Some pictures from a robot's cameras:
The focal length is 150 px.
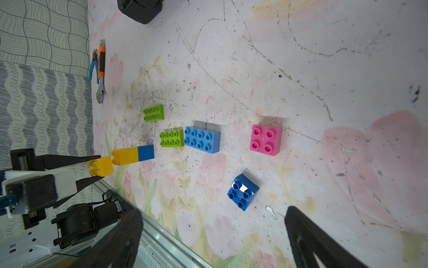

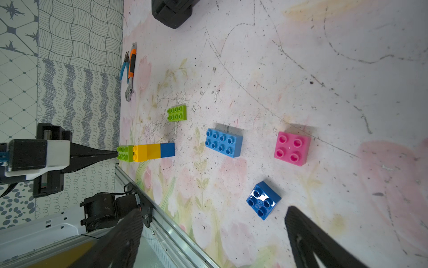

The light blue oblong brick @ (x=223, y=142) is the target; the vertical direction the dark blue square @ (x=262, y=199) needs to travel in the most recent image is up.
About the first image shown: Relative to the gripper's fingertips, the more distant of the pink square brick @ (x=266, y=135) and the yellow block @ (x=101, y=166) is the yellow block.
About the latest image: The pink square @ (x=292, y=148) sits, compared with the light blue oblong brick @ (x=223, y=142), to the right in the photo.
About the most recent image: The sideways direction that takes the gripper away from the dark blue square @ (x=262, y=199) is left.
